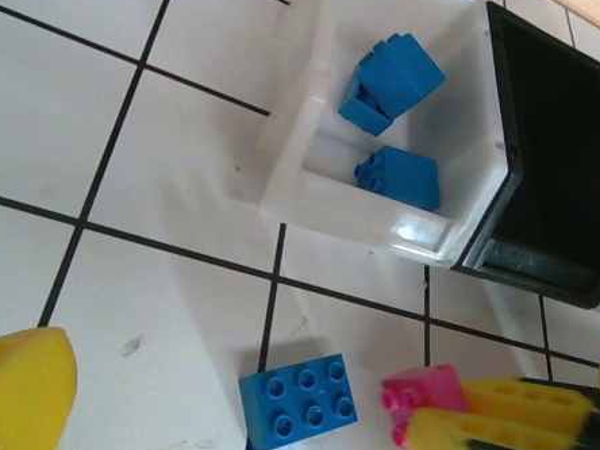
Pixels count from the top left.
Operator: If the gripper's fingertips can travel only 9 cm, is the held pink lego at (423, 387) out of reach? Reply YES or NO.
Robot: YES
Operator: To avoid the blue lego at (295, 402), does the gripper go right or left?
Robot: right
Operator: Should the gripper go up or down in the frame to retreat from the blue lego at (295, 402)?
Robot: up
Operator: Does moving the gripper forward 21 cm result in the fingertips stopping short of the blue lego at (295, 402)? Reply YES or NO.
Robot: NO
